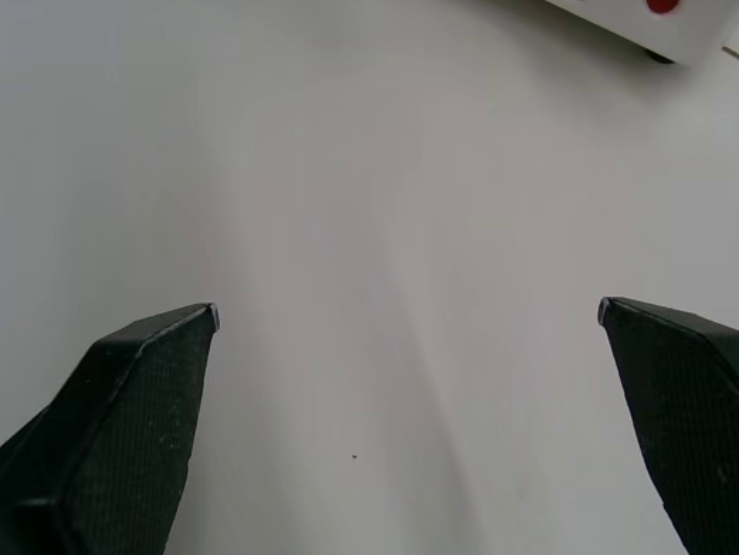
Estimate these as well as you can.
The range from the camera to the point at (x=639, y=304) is 9.4cm.
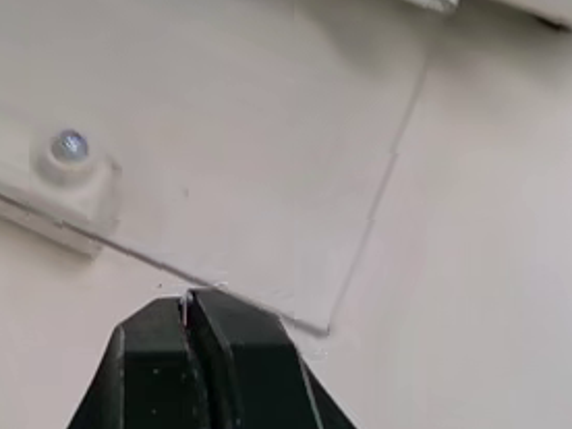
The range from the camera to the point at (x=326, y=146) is 23.3cm.
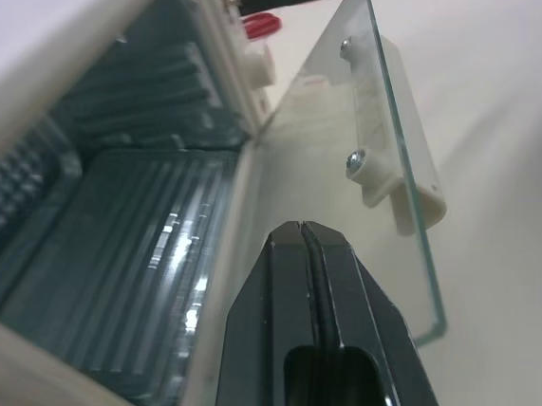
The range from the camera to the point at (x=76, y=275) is 27.3cm.
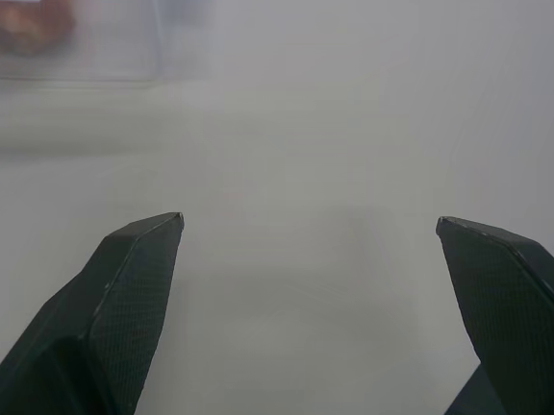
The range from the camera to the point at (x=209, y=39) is 16.0cm.
